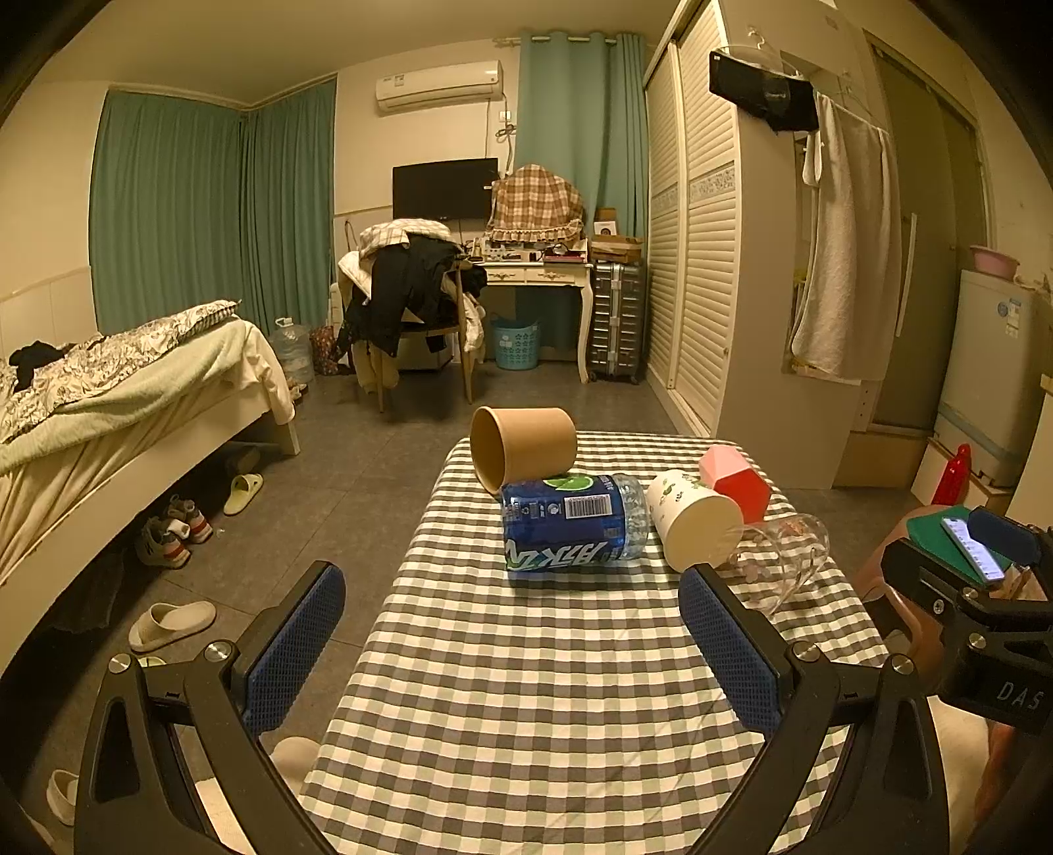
(1) Determine whether the plastic bottle at (568, 521) is wider than 4 cm. Reply YES or NO.
Solution: YES
(2) What's the spatial distance between the plastic bottle at (568, 521) and the white paper cup at (696, 521)? Answer in a sentence.
Solution: From the plastic bottle at (568, 521) to the white paper cup at (696, 521) it is 10.0 cm.
(3) Camera-to-plastic bottle at (568, 521) range? Answer in a sentence.
Solution: The plastic bottle at (568, 521) is at a depth of 28.8 cm.
(4) How much distance separates the camera from the brown paper cup at (513, 443)? Answer in a sentence.
Solution: The camera is separated from the brown paper cup at (513, 443) by 38.1 cm.
